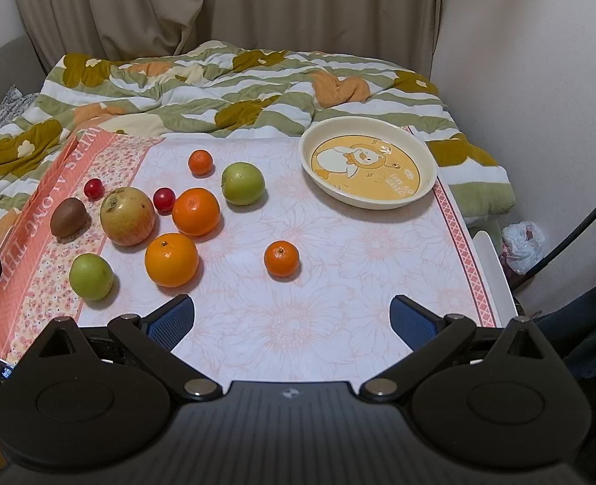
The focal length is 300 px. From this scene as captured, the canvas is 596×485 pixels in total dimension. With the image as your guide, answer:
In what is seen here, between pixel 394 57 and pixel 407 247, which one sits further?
pixel 394 57

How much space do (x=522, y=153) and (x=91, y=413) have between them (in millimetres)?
1055

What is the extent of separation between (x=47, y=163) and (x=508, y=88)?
1.51 metres

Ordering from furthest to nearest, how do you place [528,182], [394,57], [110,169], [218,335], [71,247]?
[394,57] > [528,182] > [110,169] > [71,247] > [218,335]

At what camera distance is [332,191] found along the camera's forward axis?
1.206ft

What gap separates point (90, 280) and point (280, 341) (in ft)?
0.69

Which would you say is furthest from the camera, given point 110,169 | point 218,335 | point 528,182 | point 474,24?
point 474,24

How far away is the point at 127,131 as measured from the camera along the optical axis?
770 millimetres

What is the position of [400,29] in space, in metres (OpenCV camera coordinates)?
(0.523, -1.054, 1.209)

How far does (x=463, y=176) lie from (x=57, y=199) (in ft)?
2.61

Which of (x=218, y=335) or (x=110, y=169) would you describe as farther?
(x=110, y=169)

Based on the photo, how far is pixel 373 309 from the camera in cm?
31.1

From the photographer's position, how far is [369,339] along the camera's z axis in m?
0.29

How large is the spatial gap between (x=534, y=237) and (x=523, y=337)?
2.824ft

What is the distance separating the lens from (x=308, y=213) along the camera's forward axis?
1.272ft

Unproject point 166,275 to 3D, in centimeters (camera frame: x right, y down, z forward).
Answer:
(-13.2, 3.5, 29.0)

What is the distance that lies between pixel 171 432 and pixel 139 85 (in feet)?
3.99

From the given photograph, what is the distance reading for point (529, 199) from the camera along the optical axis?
734 millimetres

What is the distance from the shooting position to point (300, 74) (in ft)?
3.37

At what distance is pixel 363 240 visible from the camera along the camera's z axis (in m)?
0.36

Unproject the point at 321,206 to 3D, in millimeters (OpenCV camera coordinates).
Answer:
(31, -47, 397)

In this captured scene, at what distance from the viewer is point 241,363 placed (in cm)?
27.3
